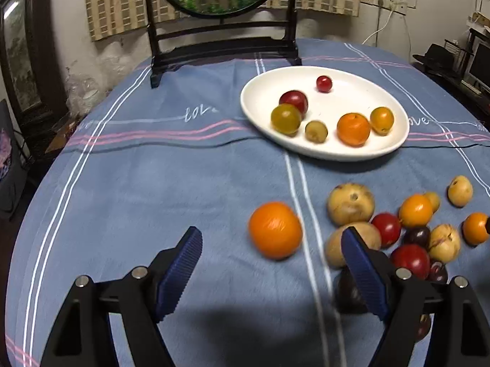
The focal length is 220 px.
Q1. To look directly at the white plate at (353, 92), should a person facing the camera head-on turn left or right?
A1. Left

Q2. Does dragging the white plate at (353, 92) rightward take it away from the middle of the image?
A2. Yes

Q3. Dragging both straight at the camera, does the small olive-coloured fruit at (315, 130) reach it before the large orange at (275, 230)?
A3. No

